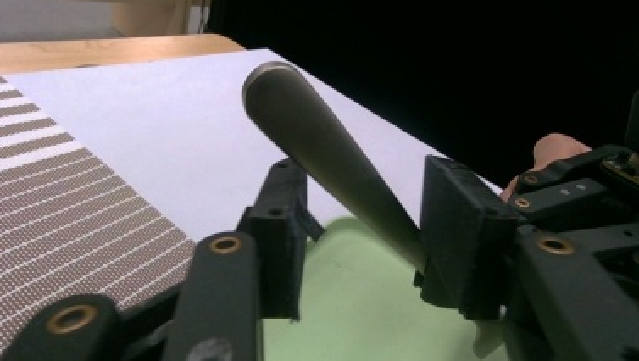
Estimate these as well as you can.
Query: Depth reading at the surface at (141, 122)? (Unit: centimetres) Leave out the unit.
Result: 32.3
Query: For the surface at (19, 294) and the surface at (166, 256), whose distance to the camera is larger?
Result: surface at (166, 256)
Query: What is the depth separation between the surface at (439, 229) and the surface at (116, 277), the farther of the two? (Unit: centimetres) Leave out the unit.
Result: 11.2
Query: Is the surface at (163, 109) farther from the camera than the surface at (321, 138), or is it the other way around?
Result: surface at (163, 109)
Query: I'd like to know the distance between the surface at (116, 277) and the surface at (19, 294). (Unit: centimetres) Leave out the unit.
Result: 4.2
